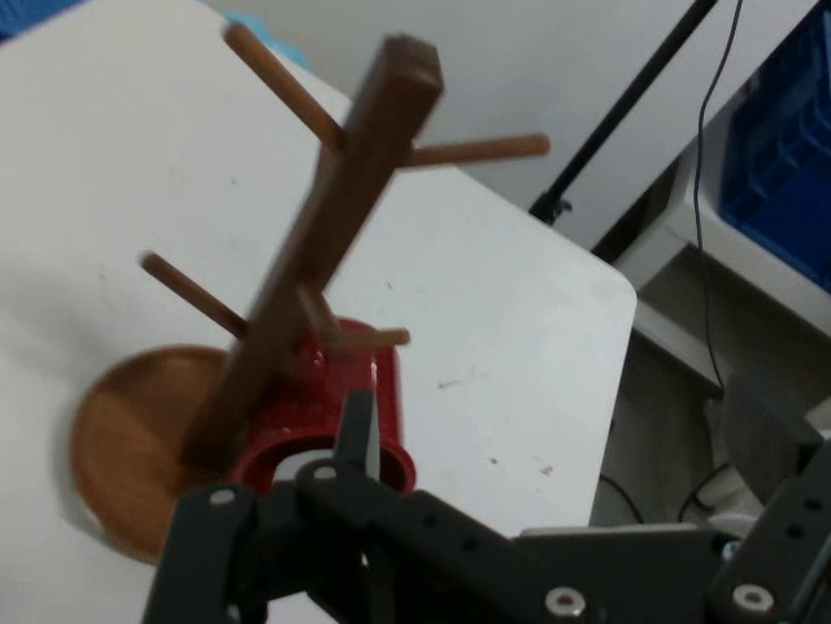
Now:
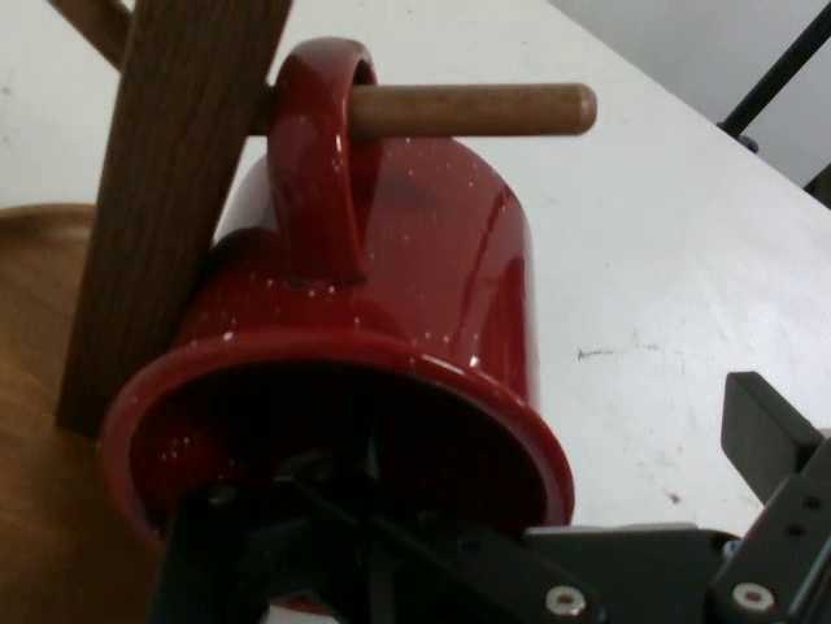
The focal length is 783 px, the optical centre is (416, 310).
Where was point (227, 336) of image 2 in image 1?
[282, 429]
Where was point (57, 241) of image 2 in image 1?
[158, 367]
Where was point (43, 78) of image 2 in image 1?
[118, 263]
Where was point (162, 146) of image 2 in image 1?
[251, 362]
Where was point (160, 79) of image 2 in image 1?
[253, 344]
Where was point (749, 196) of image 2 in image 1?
[549, 262]
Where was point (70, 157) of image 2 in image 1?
[144, 311]
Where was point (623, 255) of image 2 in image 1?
[466, 318]
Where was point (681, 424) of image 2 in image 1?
[499, 420]
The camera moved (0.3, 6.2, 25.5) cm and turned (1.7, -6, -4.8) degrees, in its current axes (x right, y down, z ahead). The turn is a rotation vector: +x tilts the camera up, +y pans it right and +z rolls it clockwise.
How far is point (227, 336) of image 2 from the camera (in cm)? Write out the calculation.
Same point in image 1: (282, 429)
Lens distortion: small
With the camera's turn undone = (282, 429) rotated by (-1.7, 6, 4.8) degrees = (354, 443)
Shift in x = 354 - 227 = 127 px
Pixels from centre = 354 - 416 = -62 px
Depth = (focal length * move right - pixels from centre * move ahead) / shift = (783 * 0.3 - (-62) * 25.5) / 127 = (234.9 - (-1581)) / 127 = 1815.9 / 127 = 14.3 cm
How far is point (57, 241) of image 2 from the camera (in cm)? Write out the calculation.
Same point in image 1: (158, 367)
Lens distortion: small
With the camera's turn undone = (158, 367) rotated by (-1.7, 6, 4.8) degrees = (241, 371)
Shift in x = 241 - 57 = 184 px
Pixels from centre = 241 - 416 = -175 px
Depth = (focal length * move right - pixels from centre * move ahead) / shift = (783 * 0.3 - (-175) * 25.5) / 184 = (234.9 - (-4462.5)) / 184 = 4697.4 / 184 = 25.5 cm
